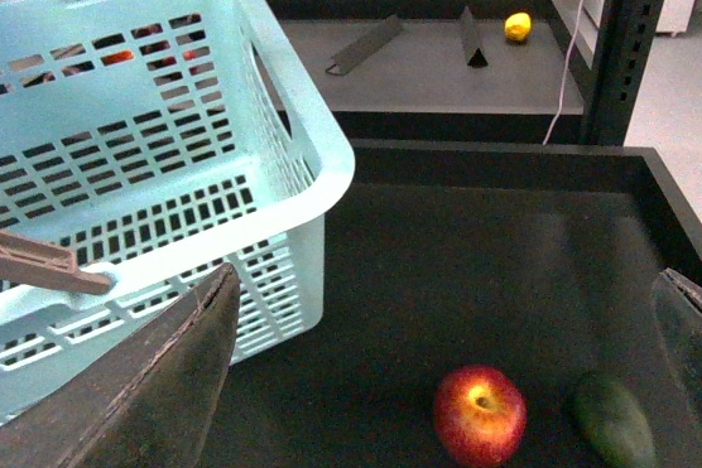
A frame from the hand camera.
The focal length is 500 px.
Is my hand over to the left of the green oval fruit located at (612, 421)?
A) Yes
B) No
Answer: A
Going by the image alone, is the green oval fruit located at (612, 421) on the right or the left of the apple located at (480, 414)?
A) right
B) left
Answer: A
